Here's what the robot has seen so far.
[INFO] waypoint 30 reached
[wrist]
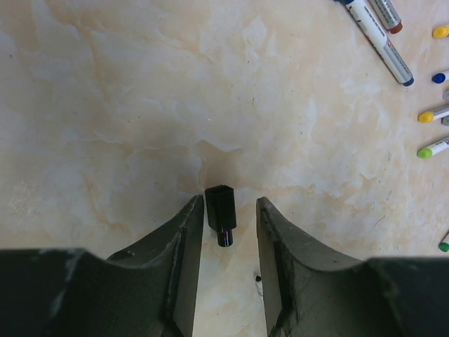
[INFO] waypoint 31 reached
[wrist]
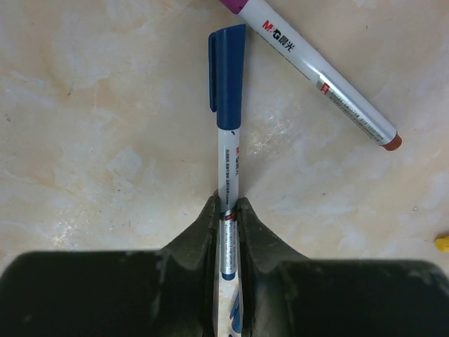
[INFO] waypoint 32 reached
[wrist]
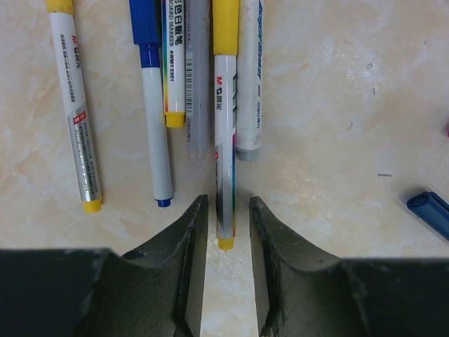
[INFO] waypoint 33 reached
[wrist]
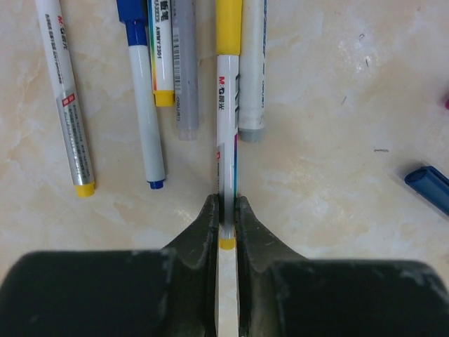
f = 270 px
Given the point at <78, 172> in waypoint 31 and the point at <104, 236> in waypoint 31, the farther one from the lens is the point at <104, 236> in waypoint 31.
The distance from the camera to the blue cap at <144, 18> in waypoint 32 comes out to 12 centimetres.
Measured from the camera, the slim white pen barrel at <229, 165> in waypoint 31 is 13 centimetres away.
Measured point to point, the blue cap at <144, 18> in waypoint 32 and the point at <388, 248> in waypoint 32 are 17 centimetres apart.
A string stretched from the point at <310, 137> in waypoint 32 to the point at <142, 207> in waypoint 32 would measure 10 centimetres.
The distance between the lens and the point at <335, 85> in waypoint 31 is 12 centimetres.
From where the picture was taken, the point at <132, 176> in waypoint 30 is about 13 centimetres away.
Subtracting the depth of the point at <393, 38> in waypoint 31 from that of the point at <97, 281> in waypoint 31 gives -9 centimetres.
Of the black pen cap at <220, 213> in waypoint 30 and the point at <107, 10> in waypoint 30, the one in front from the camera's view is the point at <107, 10> in waypoint 30.
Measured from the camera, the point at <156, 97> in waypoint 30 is 13 centimetres away.
